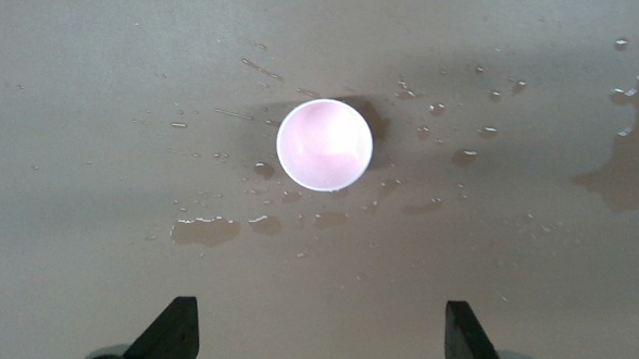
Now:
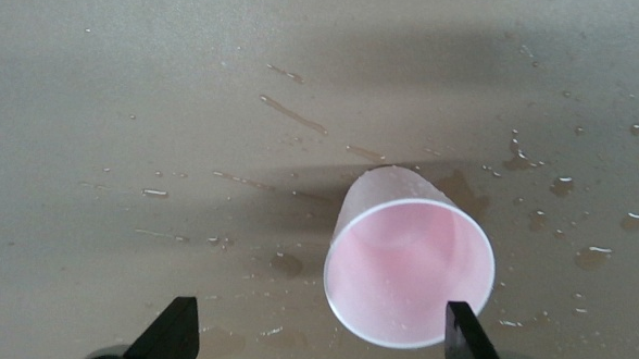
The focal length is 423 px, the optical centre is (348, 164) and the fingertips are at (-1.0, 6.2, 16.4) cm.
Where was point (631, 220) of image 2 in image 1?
[487, 131]
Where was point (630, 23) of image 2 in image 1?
[466, 2]
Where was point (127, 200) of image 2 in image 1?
[161, 131]
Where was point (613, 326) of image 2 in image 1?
[485, 207]
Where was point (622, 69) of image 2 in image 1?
[464, 32]
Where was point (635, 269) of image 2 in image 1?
[494, 165]
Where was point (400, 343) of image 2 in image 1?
[325, 189]
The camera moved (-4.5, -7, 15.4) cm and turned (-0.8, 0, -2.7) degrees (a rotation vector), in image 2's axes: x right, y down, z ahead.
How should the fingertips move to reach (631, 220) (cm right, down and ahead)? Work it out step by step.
In image 1: (487, 131)
Lens distortion: small
Corrected for the turn = (487, 131) rotated by (0.8, 0, 2.7) degrees = (489, 132)
Disparity in x = 489 - 631 = -142 px
Pixels from centre = 489 - 348 = 141 px
Depth = (focal length * move right - pixels from centre * move ahead) / disparity = (423 * (-4.5) - 141 * 15.4) / (-142) = (-1903.5 - 2171.4) / (-142) = -4074.9 / (-142) = 28.7 cm
Right of the camera ~ 19.4 cm
Down from the camera ~ 3.8 cm
From the fingertips = (right, down, depth) - fingertips = (19.4, 3.8, 28.7) - (-1.0, 6.2, 16.4) = (20.4, -2.4, 12.3) cm
If I closed now, would that point be between the fingertips? no
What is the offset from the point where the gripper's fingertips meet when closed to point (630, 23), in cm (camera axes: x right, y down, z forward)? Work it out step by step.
In image 1: (466, 2)
Lens distortion: small
Corrected for the turn = (466, 2) rotated by (0.8, 0, 2.7) degrees = (474, 1)
Disparity in x = 474 - 630 = -156 px
Pixels from centre = 474 - 348 = 126 px
Depth = (focal length * move right - pixels from centre * move ahead) / disparity = (423 * (-4.5) - 126 * 15.4) / (-156) = (-1903.5 - 1940.4) / (-156) = -3843.9 / (-156) = 24.6 cm
Right of the camera ~ 16.6 cm
Down from the camera ~ -8.3 cm
From the fingertips = (right, down, depth) - fingertips = (16.6, -8.3, 24.6) - (-1.0, 6.2, 16.4) = (17.6, -14.5, 8.2) cm
If I closed now, would that point be between the fingertips? no
